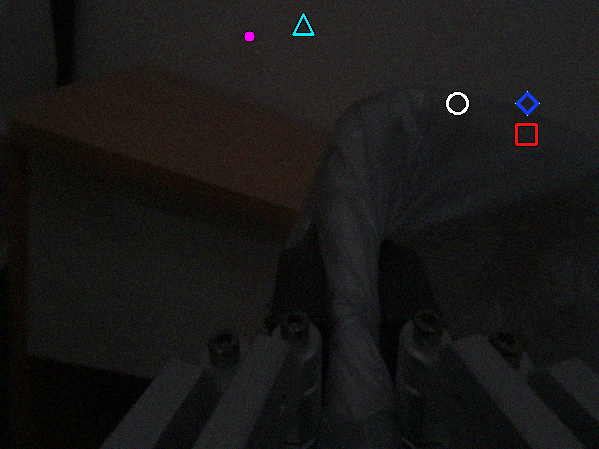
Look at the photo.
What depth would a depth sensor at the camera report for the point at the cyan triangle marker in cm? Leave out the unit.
56.2
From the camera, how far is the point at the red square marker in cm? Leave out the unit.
11.7
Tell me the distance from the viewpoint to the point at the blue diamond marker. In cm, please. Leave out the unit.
63.0
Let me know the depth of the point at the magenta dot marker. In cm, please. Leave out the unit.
56.0
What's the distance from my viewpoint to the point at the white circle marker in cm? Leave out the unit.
11.3
